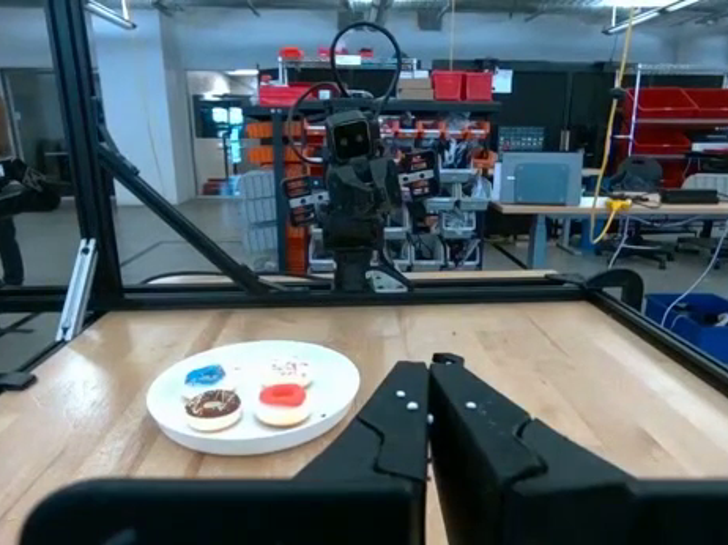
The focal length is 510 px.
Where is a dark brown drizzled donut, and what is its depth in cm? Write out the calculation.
Location: (218, 402)
Edges: (187, 410), (239, 397)
Apparent span = √((239 - 187)² + (410 - 397)²) = 54 px
Real span ≈ 4.5 cm
Distance from the camera = focal length · real span / apparent span = 510 · 4.5 / 54 = 42.5 cm
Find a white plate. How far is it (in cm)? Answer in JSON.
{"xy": [245, 359], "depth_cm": 54.4}
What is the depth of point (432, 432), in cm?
8.8
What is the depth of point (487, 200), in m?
2.338
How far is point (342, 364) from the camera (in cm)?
51.4
